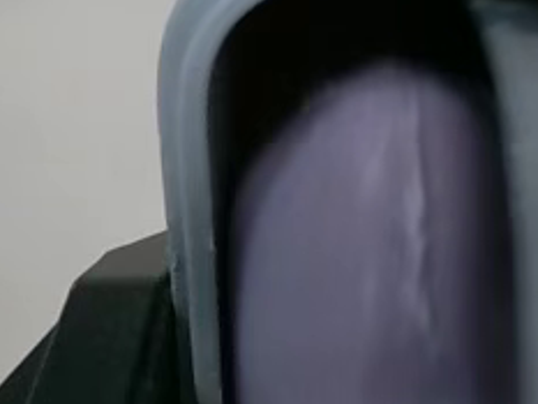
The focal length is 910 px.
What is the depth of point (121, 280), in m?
0.071
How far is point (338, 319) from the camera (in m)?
0.060
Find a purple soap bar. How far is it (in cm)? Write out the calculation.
Position in the image: (372, 308)
Opposite edges: (237, 357), (512, 350)
Span in the image = sqrt((512 - 237)**2 + (357 - 350)**2) = 275 px
Actual span ~ 1.9 cm
Depth = focal length * actual span / span in the image = 910 * 1.9 / 275 = 6.3 cm
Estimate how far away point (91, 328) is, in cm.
6.7
